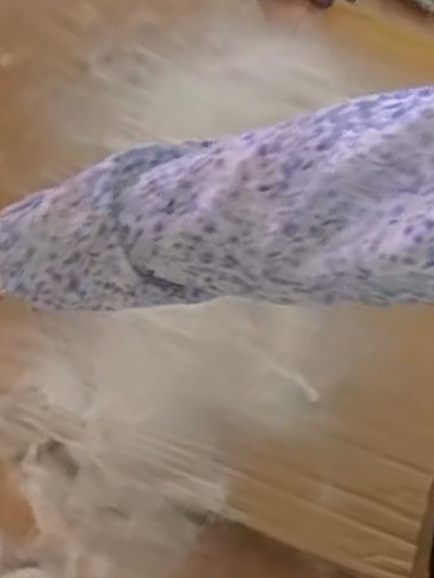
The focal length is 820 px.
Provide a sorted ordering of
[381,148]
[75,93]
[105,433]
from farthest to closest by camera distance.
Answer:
[75,93], [105,433], [381,148]

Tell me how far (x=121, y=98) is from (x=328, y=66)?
0.176 m

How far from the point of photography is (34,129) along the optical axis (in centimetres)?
61.6

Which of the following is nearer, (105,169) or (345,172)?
(345,172)

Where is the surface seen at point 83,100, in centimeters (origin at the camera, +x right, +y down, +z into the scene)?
(-10.6, -15.0, 64.1)

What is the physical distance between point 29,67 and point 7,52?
2.3cm

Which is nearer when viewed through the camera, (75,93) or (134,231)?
(134,231)

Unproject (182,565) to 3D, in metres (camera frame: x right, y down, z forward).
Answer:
(-0.023, 0.175, 0.523)

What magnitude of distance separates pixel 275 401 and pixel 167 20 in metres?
0.352

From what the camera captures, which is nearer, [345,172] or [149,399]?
[345,172]

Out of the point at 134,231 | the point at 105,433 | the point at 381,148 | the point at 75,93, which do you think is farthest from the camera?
the point at 75,93

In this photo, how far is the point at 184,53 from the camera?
0.689m

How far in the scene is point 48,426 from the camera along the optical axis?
0.508m

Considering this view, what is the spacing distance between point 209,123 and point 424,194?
34.3cm

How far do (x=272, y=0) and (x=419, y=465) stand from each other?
423mm

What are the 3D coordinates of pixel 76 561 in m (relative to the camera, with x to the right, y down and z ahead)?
(-0.088, 0.169, 0.509)

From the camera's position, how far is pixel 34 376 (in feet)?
1.731

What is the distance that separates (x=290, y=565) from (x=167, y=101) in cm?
36.4

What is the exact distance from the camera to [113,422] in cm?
52.1

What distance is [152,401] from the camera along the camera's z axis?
0.533 m

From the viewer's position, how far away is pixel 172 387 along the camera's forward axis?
0.541 meters

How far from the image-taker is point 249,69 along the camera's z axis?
0.688m

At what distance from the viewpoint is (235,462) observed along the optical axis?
1.714 feet
